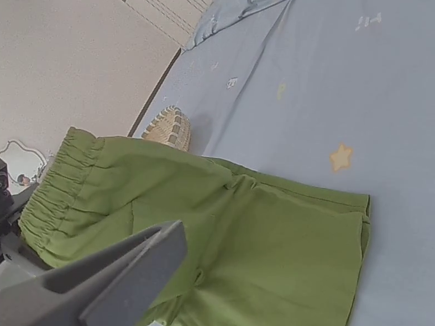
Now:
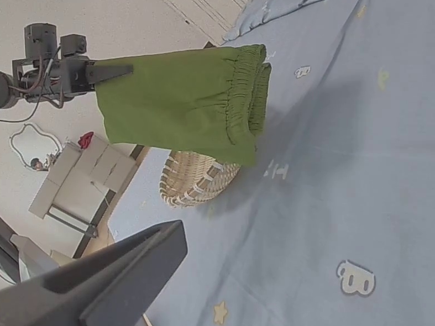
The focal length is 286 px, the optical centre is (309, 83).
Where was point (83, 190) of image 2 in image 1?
hidden
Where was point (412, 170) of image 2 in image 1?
[283, 170]
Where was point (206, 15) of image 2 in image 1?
[173, 23]
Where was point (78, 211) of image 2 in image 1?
hidden
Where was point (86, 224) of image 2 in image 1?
hidden
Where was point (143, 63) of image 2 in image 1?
moved
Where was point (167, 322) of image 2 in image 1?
hidden
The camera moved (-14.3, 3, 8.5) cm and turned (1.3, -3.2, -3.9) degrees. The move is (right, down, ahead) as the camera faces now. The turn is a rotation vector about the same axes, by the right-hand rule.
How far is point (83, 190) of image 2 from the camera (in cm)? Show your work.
In image 1: hidden, so can't triangulate
Depth by eye ≈ 255.5 cm
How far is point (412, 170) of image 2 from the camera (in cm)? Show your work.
In image 1: (283, 170)
Lens distortion: too large to triangulate
Depth by eye ≈ 31.4 cm
